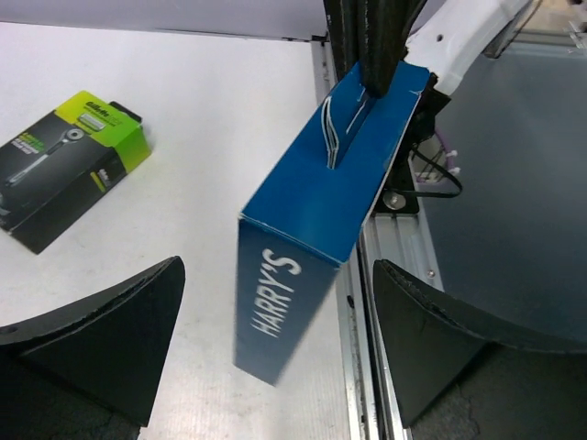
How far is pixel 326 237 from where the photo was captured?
10.4cm

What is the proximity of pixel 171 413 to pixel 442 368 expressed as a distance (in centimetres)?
32.9

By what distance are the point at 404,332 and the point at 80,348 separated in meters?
0.09

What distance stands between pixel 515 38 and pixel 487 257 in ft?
1.63

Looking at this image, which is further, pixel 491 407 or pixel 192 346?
pixel 192 346

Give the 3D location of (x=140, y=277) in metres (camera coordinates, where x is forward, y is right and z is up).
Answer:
(0.117, -0.049, -0.017)

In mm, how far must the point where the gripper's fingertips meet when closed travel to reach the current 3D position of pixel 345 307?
278

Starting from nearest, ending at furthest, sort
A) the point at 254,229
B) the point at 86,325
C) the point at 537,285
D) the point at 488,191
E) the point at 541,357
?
the point at 541,357 → the point at 86,325 → the point at 254,229 → the point at 537,285 → the point at 488,191

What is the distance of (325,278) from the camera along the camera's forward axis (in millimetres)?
110

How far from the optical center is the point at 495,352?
6.2 centimetres

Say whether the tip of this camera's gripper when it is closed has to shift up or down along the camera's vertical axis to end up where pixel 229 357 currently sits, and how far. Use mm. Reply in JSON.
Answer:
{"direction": "down", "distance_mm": 120}

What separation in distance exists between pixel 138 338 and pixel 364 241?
1.220 feet

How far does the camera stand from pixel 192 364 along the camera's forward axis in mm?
360

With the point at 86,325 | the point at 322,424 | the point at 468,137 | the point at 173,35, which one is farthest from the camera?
the point at 173,35

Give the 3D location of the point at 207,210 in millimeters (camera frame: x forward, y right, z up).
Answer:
(444, -103, 17)

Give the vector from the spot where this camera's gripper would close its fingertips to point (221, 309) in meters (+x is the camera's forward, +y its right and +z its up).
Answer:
(0.240, -0.071, -0.075)

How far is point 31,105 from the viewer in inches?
19.37

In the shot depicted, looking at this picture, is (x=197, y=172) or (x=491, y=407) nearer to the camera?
(x=491, y=407)

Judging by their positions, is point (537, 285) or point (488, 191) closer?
point (537, 285)

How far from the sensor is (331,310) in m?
0.40

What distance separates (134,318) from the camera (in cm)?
10.2

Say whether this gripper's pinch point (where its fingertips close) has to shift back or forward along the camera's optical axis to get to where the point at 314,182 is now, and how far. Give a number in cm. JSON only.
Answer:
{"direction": "back", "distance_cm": 3.7}

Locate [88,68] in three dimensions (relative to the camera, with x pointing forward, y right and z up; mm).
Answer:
(536, -305, 234)

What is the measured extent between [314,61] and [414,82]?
1.633 feet

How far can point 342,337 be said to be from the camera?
1.278 feet

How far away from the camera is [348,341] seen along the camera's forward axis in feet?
1.27
